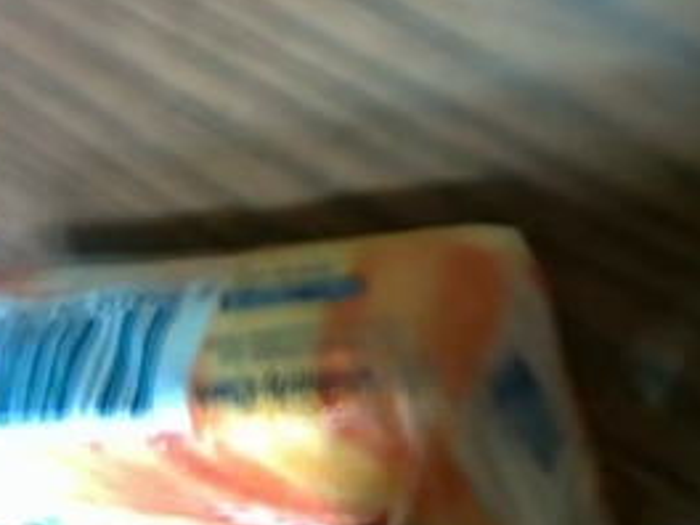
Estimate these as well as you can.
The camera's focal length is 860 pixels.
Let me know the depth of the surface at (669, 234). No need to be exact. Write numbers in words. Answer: seven centimetres
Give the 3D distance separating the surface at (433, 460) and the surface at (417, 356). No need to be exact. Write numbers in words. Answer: one centimetre
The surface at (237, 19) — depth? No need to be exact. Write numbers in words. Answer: nine centimetres
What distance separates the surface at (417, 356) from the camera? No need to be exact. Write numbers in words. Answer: eight centimetres
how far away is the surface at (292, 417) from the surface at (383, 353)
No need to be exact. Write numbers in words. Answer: one centimetre
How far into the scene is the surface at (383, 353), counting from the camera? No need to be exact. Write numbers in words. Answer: eight centimetres
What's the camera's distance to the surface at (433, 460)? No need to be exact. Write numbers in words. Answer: eight centimetres
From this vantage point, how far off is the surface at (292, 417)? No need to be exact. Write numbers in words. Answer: eight centimetres
